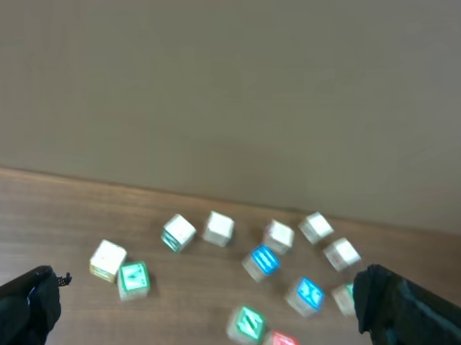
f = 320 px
After the wrist spins the camera half a turn around its viewing axis, where would the small wooden cube @ x=108, y=258 be relative to the pale wooden cube @ x=220, y=224: left or right? Answer: right
If a box is put right beside the small wooden cube @ x=108, y=258 on its right-hand side in the picture, is it horizontally closer to the pale wooden cube @ x=220, y=224 than the small wooden cube @ x=108, y=258 is? Answer: yes
